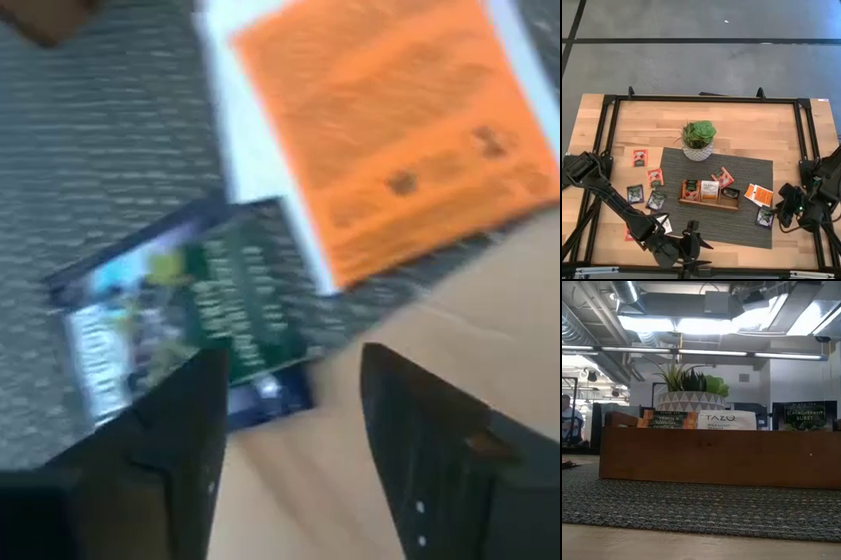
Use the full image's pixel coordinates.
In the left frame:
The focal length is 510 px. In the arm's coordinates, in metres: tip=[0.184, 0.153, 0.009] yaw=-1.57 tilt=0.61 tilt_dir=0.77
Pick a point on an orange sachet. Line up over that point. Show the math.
Orange sachet: pixel (397, 126)
Where the gripper would land: (324, 360)
Error right in the image ≈ 0.019 m
Error up in the image ≈ 0.054 m
Image right, in the arm's axes = (cos(yaw), sin(yaw)) = (cos(-1.57), sin(-1.57)) = (0.001, -1.000)
Image up, in the arm's axes = (-sin(yaw), cos(yaw)) = (1.000, 0.001)
Move = error right × image right + error up × image up = 0.019 × (0.001, -1.000) + 0.054 × (1.000, 0.001) = (0.054, -0.019) m
Target = tip + move = (0.184, 0.153) + (0.054, -0.019) = (0.238, 0.134) m
Length of the move = √(0.054² + (-0.019)²) = 0.057 m
Lined up before the move (within 0.02 m)? 0.057 ≥ 0.02, so no
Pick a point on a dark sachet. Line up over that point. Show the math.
Dark sachet: pixel (181, 318)
Where the gripper would land: (324, 360)
Error right in the image ≈ -0.040 m
Error up in the image ≈ 0.010 m
Image right, in the arm's axes = (cos(yaw), sin(yaw)) = (cos(-1.57), sin(-1.57)) = (0.001, -1.000)
Image up, in the arm's axes = (-sin(yaw), cos(yaw)) = (1.000, 0.001)
Move = error right × image right + error up × image up = -0.040 × (0.001, -1.000) + 0.010 × (1.000, 0.001) = (0.010, 0.040) m
Target = tip + move = (0.184, 0.153) + (0.010, 0.040) = (0.194, 0.193) m
Length of the move = √(0.010² + 0.040²) = 0.041 m
Lined up before the move (within 0.02 m)? 0.041 ≥ 0.02, so no
